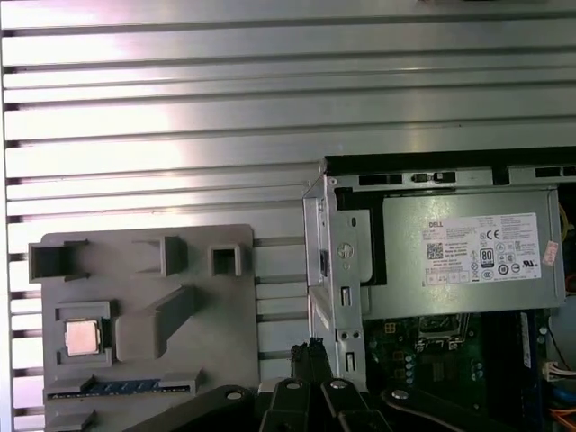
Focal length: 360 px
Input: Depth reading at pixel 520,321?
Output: 0.355 meters
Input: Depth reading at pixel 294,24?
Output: 0.390 meters
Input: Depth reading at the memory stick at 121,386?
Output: 0.350 meters
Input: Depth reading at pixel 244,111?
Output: 0.385 meters
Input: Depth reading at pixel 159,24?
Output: 0.385 meters
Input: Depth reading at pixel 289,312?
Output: 0.378 meters
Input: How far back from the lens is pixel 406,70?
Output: 0.393 meters
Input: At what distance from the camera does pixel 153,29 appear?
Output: 0.385 meters
